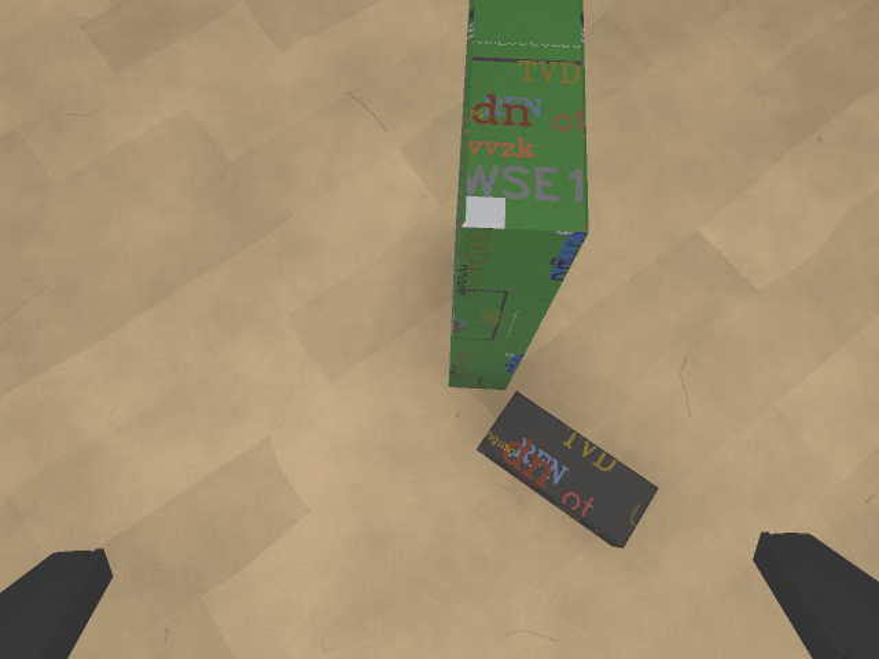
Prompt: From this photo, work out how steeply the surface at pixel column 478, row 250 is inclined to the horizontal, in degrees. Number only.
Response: 90

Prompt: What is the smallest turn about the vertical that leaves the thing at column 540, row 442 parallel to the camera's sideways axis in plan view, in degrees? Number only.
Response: 35

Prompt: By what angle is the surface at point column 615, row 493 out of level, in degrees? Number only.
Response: 0

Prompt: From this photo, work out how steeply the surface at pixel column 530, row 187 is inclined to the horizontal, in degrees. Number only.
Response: 0

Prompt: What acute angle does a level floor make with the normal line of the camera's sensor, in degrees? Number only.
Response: 73

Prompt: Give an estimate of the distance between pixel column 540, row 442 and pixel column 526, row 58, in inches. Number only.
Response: 6

